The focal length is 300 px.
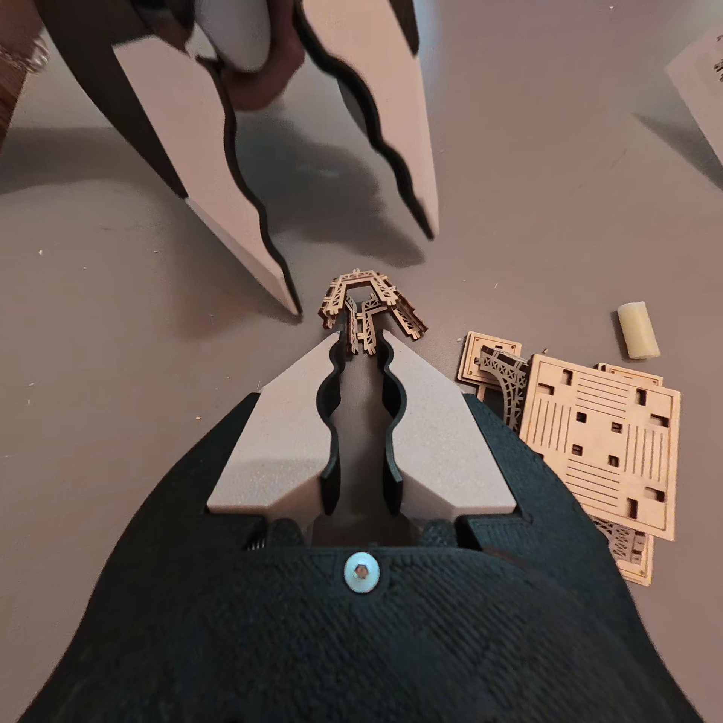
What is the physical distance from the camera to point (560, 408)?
0.102 metres

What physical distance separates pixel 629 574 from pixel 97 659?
15.7 centimetres

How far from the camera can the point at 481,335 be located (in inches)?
5.63

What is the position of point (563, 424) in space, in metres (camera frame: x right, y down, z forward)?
(0.067, 0.021, 0.100)

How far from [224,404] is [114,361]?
0.236 ft

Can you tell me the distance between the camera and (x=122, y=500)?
14.6 centimetres

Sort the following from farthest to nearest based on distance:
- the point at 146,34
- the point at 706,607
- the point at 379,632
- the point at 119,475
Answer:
1. the point at 119,475
2. the point at 706,607
3. the point at 146,34
4. the point at 379,632

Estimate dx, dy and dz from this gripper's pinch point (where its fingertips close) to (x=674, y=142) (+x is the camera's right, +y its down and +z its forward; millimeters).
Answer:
(174, -107, 15)

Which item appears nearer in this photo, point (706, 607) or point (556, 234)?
point (706, 607)

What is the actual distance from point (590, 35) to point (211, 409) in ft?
1.077

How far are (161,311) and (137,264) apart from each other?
0.039 metres

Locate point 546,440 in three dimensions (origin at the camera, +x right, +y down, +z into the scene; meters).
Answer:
(0.060, 0.026, 0.099)

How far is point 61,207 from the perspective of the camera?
0.204 m

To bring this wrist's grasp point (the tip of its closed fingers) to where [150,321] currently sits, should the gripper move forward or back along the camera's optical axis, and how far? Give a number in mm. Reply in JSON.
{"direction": "forward", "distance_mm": 19}

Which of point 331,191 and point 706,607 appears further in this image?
point 331,191

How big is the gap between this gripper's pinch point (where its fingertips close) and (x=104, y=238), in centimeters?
18.0

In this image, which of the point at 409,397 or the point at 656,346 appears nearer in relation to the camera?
the point at 409,397

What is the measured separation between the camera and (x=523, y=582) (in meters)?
0.049

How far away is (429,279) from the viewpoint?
6.36 inches

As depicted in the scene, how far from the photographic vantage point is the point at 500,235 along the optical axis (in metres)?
0.164

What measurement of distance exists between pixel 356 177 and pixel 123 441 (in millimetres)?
196

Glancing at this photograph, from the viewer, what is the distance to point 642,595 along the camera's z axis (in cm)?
11.5

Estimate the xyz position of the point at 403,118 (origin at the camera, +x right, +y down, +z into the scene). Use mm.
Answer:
(16, -91, 114)

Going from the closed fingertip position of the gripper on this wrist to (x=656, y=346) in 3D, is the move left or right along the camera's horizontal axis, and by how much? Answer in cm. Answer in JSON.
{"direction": "right", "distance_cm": 12.8}

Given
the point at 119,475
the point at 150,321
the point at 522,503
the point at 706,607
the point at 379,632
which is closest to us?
the point at 379,632

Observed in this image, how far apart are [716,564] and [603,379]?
89mm

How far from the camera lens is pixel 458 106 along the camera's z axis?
0.192 meters
